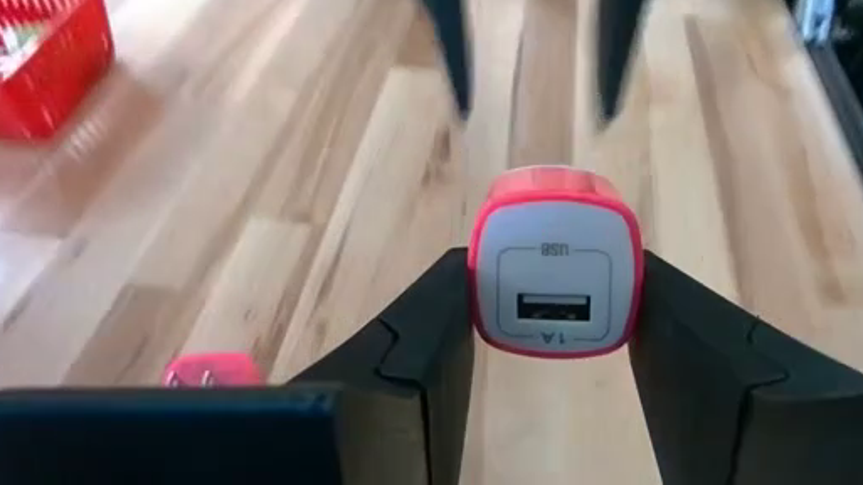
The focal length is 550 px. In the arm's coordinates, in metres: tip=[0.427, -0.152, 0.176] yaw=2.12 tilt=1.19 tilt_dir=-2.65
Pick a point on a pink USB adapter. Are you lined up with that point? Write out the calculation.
Pink USB adapter: at (555, 263)
Spot straight below the gripper: (541, 281)
Gap right in the picture ≈ -0.001 m
Gap up in the picture ≈ -0.010 m (measured parallel to the ground, though from here the point appears above the landing spot)
Picture right, in the arm's axes = (cos(yaw), sin(yaw)) = (cos(2.12), sin(2.12)) = (-0.522, 0.853)
Picture up, in the arm's axes = (-sin(yaw), cos(yaw)) = (-0.853, -0.522)
Move = gap right × picture right + gap up × picture up = -0.001 × (-0.522, 0.853) + (-0.010) × (-0.853, -0.522) = (0.009, 0.004) m
New position = tip + move = (0.427, -0.152) + (0.009, 0.004) = (0.436, -0.148) m
Distance to move = √(0.009² + 0.004²) = 0.010 m
Lined up (within 0.02 m)? 0.010 < 0.02, so yes
